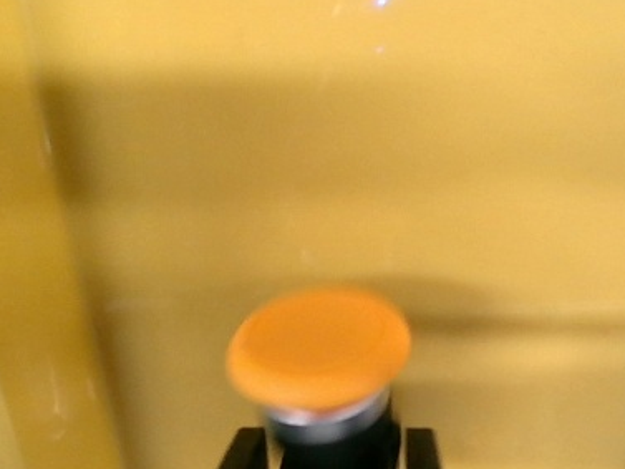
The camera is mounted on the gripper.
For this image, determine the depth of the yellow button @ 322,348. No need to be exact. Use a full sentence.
The yellow button @ 322,348 appears at a camera distance of 13 centimeters.

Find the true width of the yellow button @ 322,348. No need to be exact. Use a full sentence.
The yellow button @ 322,348 has a width of 4 centimeters.

